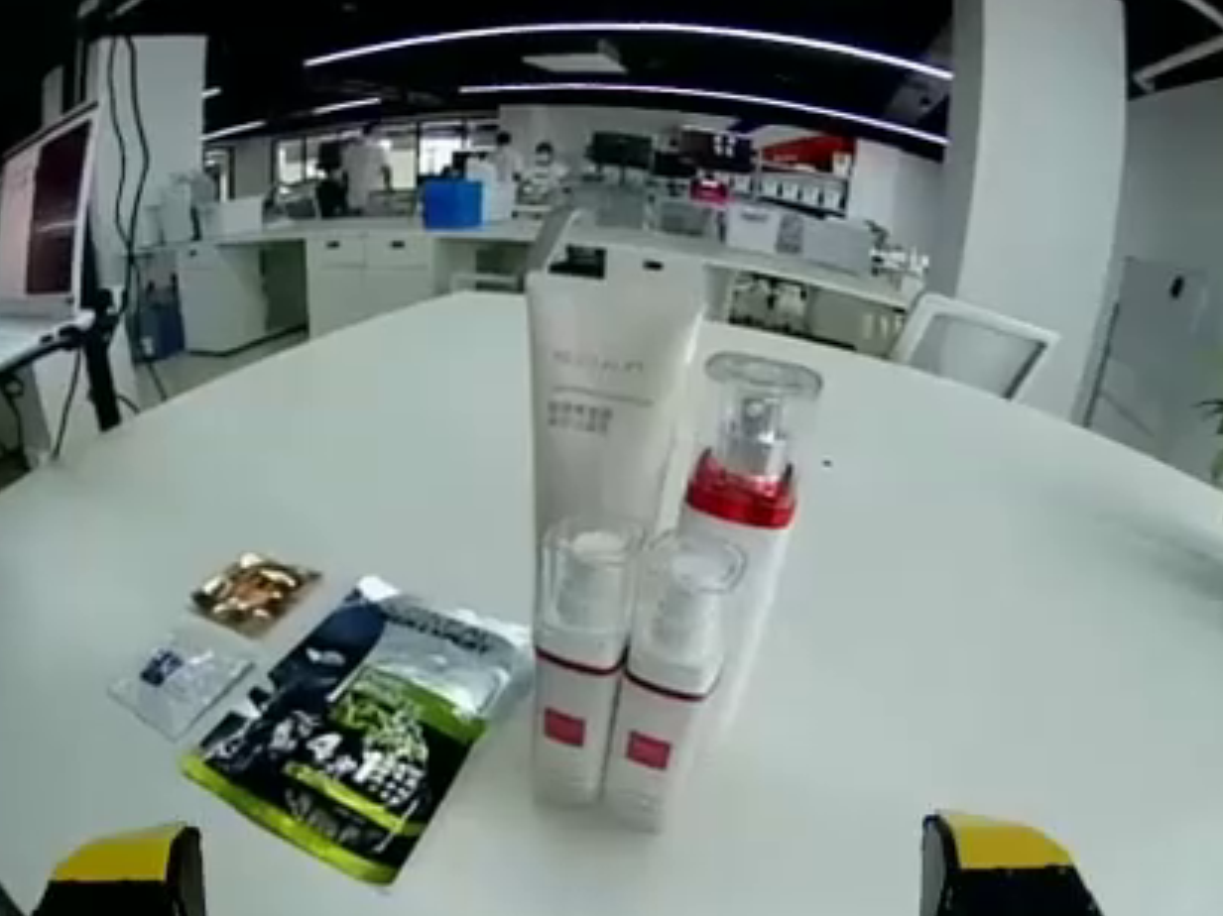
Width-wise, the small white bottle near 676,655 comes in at 3 cm.
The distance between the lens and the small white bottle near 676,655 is 18 cm.
